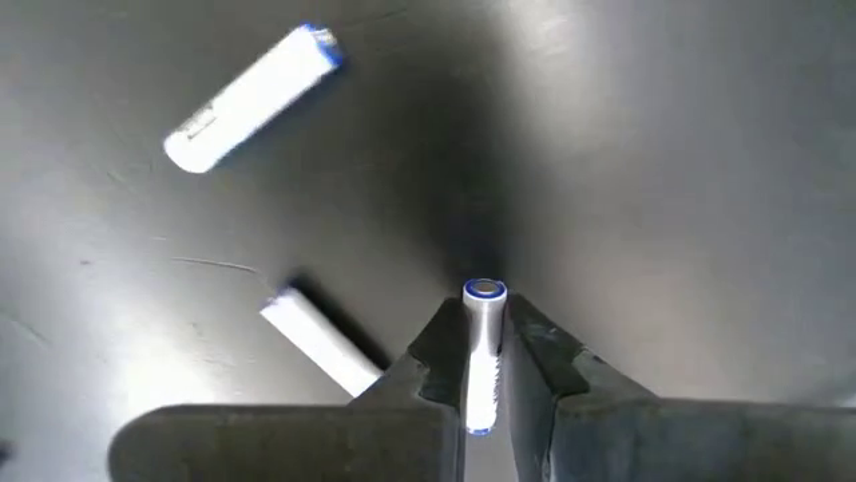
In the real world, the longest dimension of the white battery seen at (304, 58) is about 49 mm.
